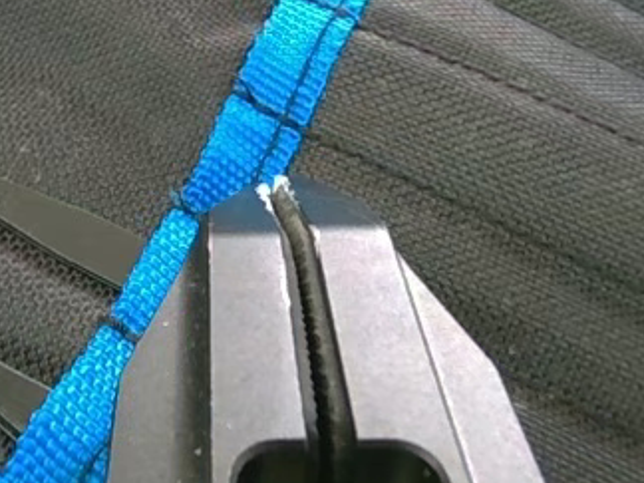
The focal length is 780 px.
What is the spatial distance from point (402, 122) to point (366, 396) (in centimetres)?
6.6

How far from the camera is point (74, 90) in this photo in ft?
0.377

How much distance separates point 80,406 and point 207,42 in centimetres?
5.9

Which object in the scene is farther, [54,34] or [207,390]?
[54,34]

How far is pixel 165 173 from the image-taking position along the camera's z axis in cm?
11.4

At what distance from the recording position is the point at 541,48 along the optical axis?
0.453 ft

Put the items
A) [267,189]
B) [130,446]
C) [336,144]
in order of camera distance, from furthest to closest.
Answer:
[336,144] → [267,189] → [130,446]

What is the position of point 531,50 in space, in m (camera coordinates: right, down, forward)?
(0.035, -0.033, 0.137)

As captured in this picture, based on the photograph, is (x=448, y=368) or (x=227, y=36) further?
(x=227, y=36)

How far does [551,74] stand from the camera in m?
0.135

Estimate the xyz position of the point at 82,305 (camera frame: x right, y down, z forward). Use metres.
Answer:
(-0.032, 0.009, 0.103)

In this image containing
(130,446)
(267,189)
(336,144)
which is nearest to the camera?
(130,446)

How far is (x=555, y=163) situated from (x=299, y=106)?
41 millimetres

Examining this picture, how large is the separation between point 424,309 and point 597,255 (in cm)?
5.9

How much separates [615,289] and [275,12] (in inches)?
2.60

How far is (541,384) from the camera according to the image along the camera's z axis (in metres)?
0.115

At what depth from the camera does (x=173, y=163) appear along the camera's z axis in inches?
4.51

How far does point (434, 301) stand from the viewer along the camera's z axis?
73mm

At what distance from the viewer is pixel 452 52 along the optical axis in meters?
0.129

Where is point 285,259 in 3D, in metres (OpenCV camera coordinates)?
(-0.004, 0.002, 0.076)

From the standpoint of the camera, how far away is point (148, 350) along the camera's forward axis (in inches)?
2.69

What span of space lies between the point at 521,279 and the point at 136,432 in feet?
0.237

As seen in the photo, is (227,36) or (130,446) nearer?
(130,446)
